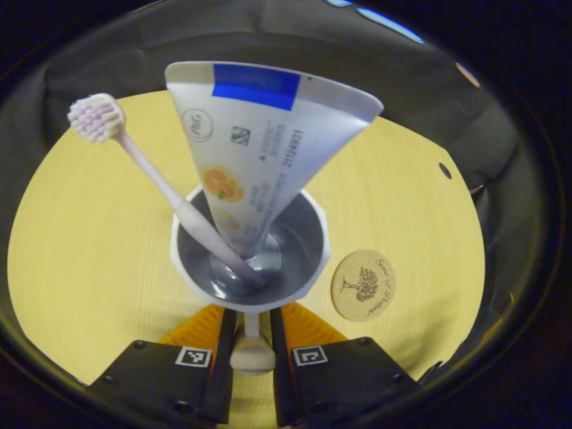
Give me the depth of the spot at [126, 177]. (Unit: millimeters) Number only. 198
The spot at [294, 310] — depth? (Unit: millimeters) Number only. 116
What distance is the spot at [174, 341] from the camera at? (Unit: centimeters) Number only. 6.6
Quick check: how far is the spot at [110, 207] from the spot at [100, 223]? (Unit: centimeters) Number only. 3.0
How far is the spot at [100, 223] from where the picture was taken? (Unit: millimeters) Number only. 165
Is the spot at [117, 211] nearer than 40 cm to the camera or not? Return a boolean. True
